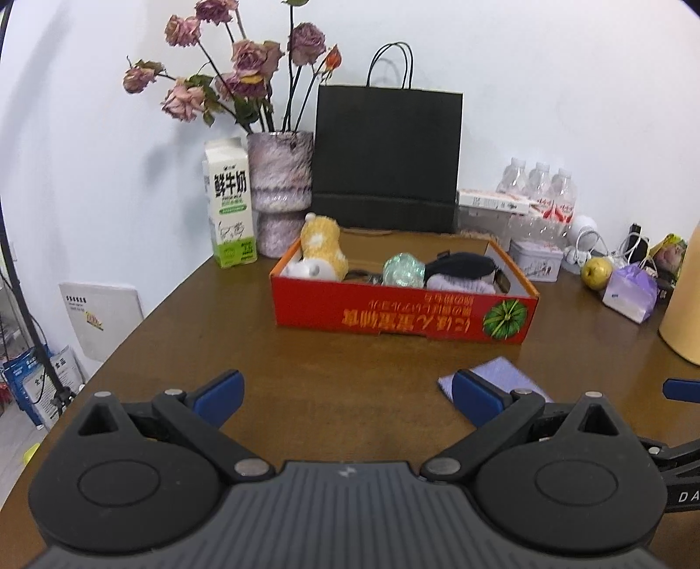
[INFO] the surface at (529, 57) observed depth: 48 centimetres.
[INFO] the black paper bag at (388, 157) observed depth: 52 centimetres.
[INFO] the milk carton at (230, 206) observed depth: 53 centimetres.
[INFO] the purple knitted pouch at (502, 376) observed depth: 32 centimetres.
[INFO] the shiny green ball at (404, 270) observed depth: 43 centimetres.
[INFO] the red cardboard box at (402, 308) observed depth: 37 centimetres.
